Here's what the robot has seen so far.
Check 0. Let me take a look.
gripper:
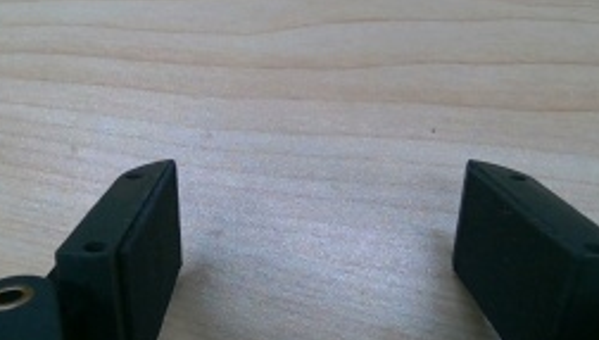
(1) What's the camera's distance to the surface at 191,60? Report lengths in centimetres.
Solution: About 13.8 centimeters
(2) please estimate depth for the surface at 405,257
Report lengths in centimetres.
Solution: About 10.9 centimeters
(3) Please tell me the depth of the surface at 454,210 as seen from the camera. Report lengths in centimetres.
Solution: About 11.5 centimeters
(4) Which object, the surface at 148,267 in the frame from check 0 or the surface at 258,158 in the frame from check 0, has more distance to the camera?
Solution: The surface at 258,158 in the frame from check 0
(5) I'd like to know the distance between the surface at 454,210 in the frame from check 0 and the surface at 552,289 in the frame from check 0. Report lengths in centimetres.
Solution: About 4.6 centimeters
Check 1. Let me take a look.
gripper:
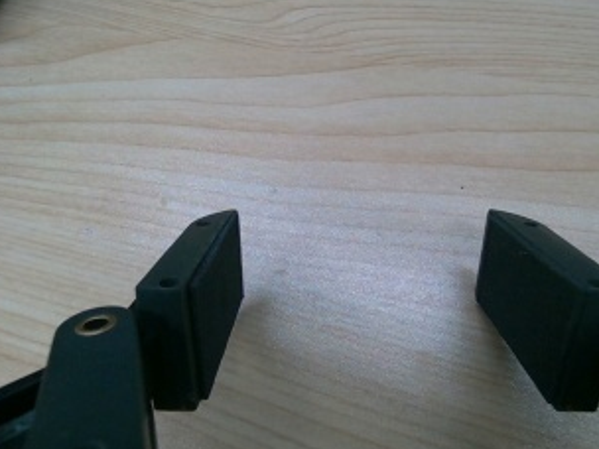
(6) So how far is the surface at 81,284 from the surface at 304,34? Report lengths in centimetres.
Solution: About 11.5 centimeters
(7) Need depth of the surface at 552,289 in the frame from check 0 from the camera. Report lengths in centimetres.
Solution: About 7.0 centimeters
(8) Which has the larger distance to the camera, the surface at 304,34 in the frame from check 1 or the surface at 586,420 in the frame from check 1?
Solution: The surface at 304,34 in the frame from check 1
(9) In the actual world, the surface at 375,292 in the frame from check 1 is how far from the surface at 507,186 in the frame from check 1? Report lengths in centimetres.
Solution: About 5.0 centimeters
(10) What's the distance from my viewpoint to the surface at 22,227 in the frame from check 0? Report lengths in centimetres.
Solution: About 11.3 centimeters
